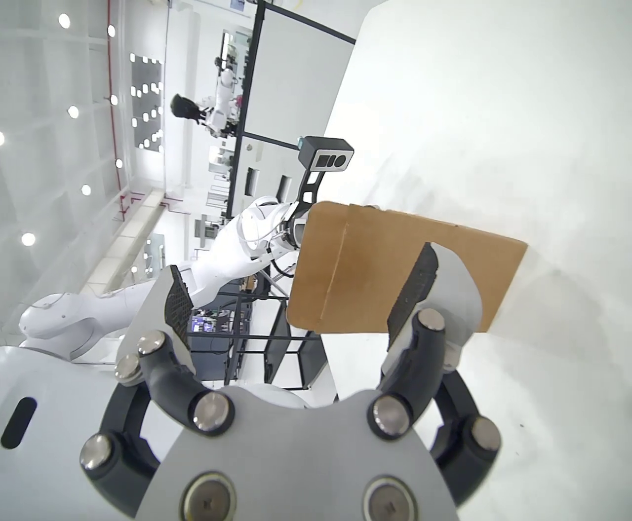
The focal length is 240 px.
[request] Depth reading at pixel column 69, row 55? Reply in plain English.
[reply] Looks like 373.9 centimeters.
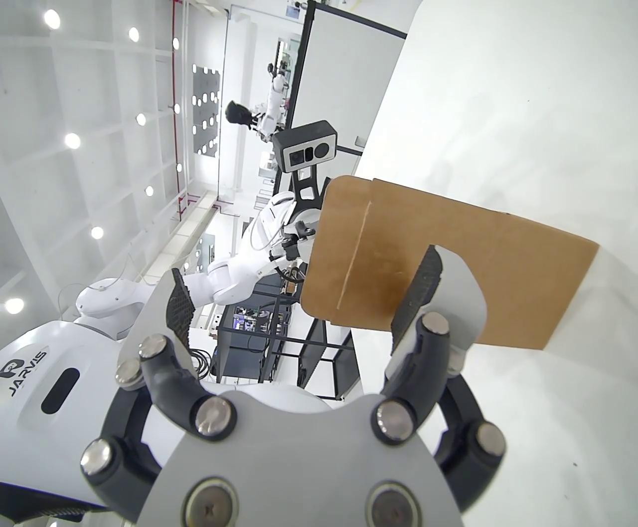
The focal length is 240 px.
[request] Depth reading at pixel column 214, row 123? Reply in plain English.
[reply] Looks like 580.8 centimeters.
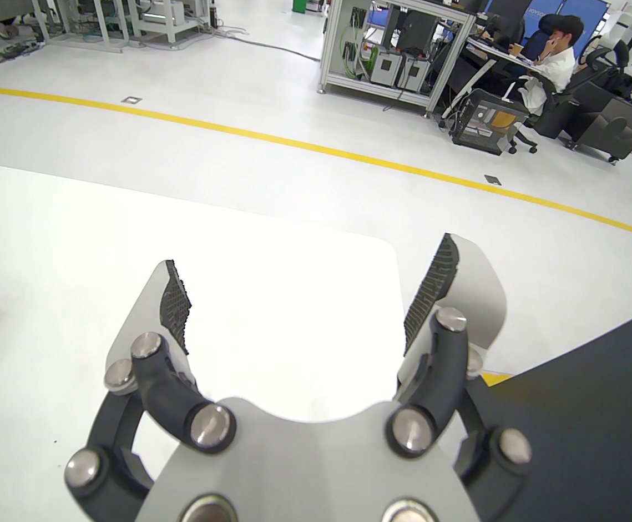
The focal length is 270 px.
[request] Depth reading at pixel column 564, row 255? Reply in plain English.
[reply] Looks like 157.8 centimeters.
